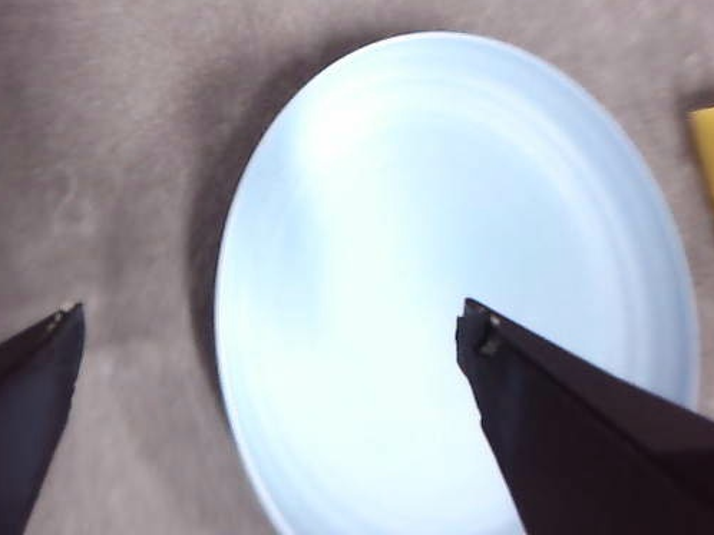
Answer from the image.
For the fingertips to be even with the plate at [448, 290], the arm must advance 107 millimetres.
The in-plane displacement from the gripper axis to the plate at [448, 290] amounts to 68 millimetres right and 52 millimetres down.
